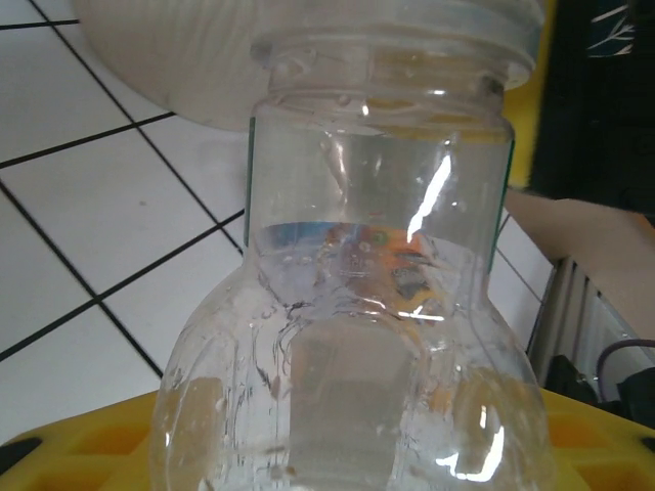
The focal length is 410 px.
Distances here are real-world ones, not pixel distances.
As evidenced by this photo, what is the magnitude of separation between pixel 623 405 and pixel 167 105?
0.47m

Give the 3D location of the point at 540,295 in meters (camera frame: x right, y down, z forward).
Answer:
(0.281, 0.062, 0.524)

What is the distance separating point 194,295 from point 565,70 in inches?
9.30

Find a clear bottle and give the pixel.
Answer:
[379,307]

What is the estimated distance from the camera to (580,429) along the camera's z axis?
2.61 inches

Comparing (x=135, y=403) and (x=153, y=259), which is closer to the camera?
(x=135, y=403)

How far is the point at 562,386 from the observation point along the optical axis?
1.444ft

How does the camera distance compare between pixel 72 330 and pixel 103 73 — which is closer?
pixel 72 330

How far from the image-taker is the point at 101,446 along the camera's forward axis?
0.202 ft

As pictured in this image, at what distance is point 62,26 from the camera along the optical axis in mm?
309

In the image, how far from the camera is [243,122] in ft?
1.15

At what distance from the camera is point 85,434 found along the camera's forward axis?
6.4cm

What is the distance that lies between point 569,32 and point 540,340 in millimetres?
441

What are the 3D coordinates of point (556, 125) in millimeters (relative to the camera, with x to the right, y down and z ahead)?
(70, -37, 122)

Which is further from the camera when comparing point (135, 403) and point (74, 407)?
point (74, 407)

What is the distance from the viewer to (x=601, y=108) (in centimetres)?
12.2

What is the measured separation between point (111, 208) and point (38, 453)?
0.24 m

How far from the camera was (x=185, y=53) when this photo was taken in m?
0.28
